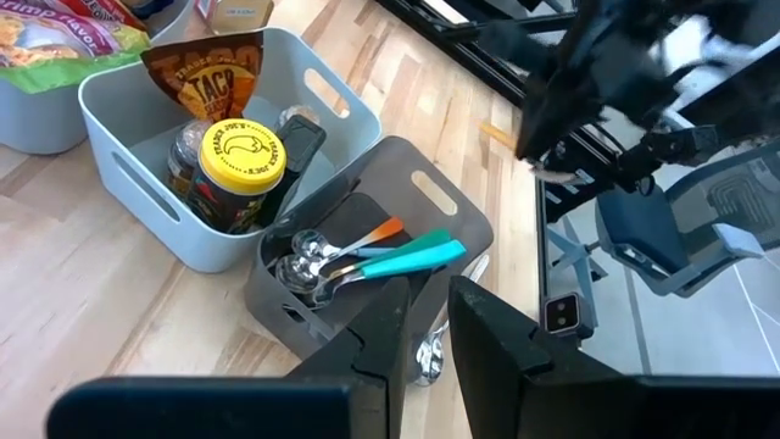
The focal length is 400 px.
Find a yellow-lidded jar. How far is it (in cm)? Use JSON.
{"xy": [241, 160], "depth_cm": 22.7}
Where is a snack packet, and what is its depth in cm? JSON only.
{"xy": [204, 71], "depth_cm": 26.2}
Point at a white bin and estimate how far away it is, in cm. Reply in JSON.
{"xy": [134, 116], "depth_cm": 28.1}
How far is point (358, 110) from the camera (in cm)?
36.0
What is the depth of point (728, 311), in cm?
288.1
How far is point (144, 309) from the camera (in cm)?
25.9
